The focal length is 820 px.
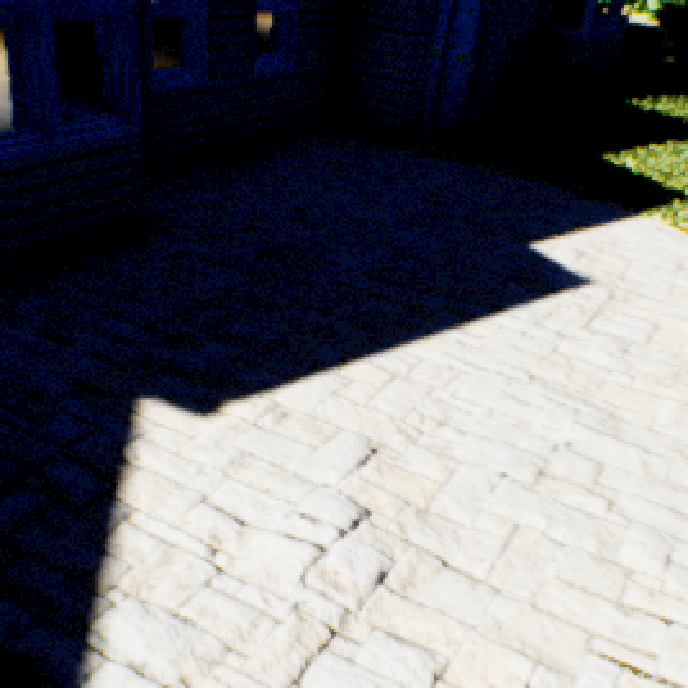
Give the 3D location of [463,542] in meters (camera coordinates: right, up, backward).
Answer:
(0.69, -1.16, -4.62)

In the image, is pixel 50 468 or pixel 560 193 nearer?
pixel 50 468

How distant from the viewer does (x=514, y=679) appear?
3.76 metres

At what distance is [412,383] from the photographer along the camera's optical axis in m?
6.26

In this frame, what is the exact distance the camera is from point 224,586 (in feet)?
13.5

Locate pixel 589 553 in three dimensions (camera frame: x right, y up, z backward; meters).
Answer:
(1.43, -1.23, -4.66)

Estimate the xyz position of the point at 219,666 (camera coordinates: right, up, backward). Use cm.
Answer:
(-57, -149, -366)

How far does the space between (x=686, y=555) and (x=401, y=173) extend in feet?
25.7

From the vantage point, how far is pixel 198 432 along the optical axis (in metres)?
5.37

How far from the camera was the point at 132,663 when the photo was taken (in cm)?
362

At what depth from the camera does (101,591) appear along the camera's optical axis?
400 cm

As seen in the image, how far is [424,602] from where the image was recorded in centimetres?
416

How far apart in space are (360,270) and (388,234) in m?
1.19

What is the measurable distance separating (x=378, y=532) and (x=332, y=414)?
1.28 metres

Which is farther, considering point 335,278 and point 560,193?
point 560,193

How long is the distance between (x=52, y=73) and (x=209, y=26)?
374cm

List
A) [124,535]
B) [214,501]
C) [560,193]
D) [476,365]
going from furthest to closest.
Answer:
[560,193] → [476,365] → [214,501] → [124,535]

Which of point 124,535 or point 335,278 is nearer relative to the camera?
point 124,535

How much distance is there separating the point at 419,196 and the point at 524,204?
141cm

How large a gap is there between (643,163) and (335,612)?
11582 millimetres

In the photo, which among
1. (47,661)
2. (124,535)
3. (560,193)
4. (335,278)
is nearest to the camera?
(47,661)

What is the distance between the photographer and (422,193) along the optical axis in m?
10.8

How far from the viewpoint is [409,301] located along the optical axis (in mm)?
7663
